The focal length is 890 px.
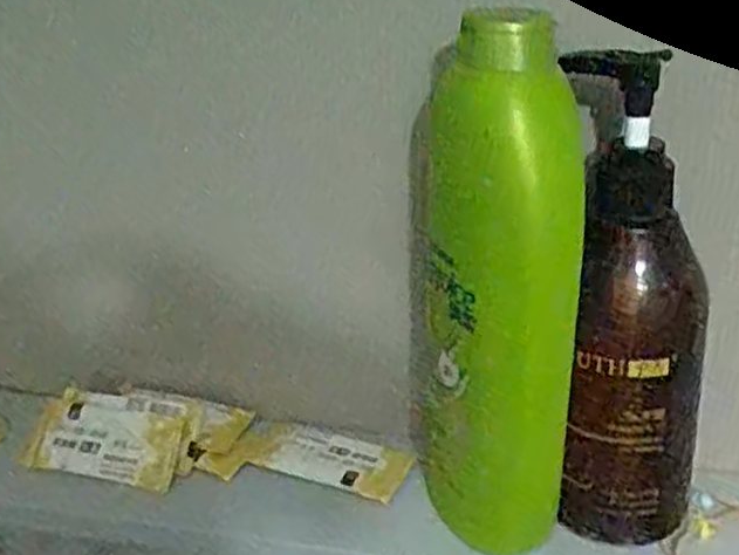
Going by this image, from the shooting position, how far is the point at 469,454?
34.0 cm

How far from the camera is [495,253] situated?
0.973 ft

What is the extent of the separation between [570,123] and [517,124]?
2.0 centimetres

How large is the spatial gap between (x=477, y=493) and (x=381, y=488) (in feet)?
0.226

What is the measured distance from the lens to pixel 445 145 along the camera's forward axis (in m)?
0.304

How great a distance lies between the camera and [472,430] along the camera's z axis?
334 mm

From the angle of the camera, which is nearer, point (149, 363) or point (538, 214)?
point (538, 214)

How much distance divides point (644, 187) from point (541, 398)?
0.083 metres

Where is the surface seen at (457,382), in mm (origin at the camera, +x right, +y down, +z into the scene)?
(33, 39, 333)

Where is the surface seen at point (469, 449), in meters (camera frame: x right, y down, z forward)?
(0.038, 0.066, 0.340)

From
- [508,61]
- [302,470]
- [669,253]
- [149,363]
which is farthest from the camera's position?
[149,363]

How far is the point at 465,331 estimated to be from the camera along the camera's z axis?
319 mm

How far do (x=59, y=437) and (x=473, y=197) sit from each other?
0.788ft

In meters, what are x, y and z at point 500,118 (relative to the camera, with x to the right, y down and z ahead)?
(0.043, -0.052, 0.287)

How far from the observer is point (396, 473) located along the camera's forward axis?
1.320ft

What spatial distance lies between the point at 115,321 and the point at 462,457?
229 millimetres

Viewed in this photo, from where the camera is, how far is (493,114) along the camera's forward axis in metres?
0.287

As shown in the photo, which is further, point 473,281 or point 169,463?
point 169,463

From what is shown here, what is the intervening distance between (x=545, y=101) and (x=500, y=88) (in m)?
0.015

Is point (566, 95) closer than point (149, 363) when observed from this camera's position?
Yes

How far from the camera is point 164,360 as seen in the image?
0.530 m

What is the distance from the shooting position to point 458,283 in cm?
31.3

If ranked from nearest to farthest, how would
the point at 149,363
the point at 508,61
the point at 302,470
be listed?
1. the point at 508,61
2. the point at 302,470
3. the point at 149,363
